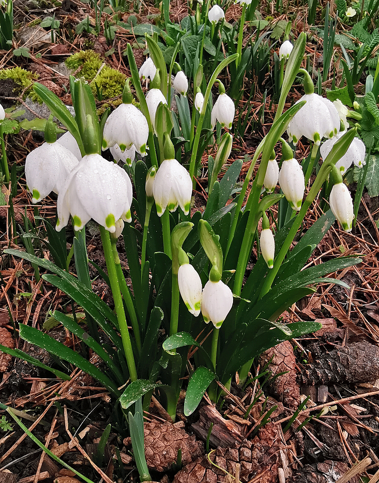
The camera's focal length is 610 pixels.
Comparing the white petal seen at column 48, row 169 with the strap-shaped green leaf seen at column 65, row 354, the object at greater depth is the strap-shaped green leaf.
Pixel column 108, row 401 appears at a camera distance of 33cm.
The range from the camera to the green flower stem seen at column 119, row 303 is 28cm.
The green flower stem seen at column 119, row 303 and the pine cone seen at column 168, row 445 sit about 8cm from each other.
